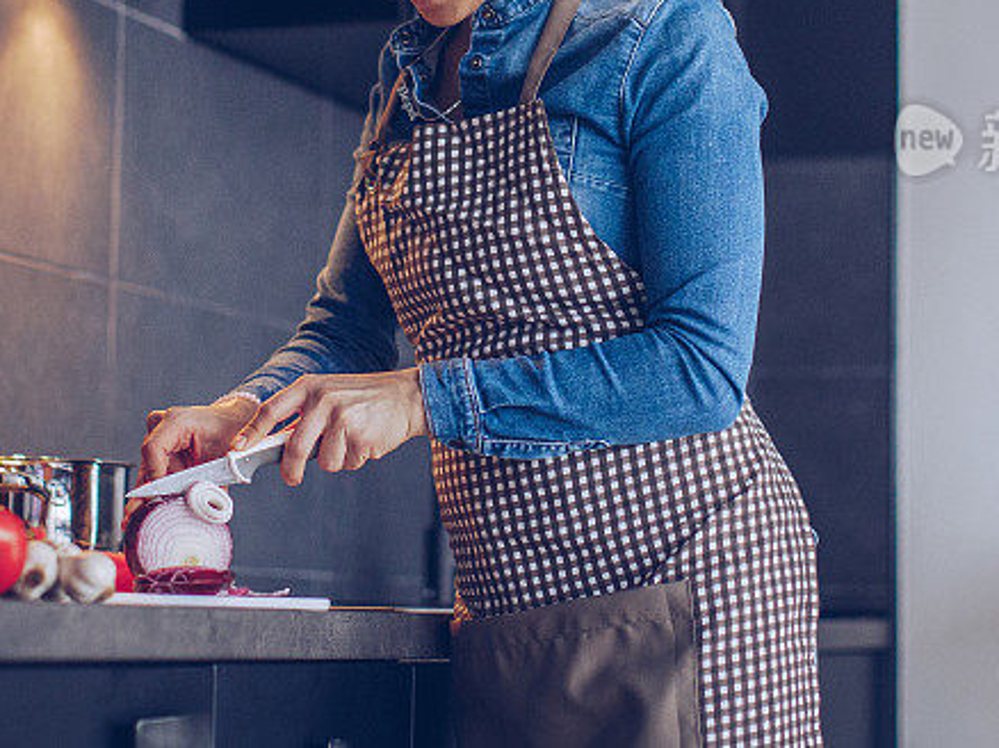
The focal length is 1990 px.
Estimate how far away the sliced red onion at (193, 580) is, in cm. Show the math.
Endpoints: (137, 580), (234, 580)
Physical size ~ 6.3 cm
Size in pixels = 234 - 137 = 97 px
Distance from the camera = focal length * physical size / size in pixels = 1990 * 6.3 / 97 = 129.2 cm
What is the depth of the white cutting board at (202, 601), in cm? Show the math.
Endpoints: (110, 597), (330, 604)
Physical size ~ 12.8 cm
Size in pixels = sqrt((330 - 110)**2 + (604 - 597)**2) = 220 px
Distance from the camera = focal length * physical size / size in pixels = 1990 * 12.8 / 220 = 115.8 cm
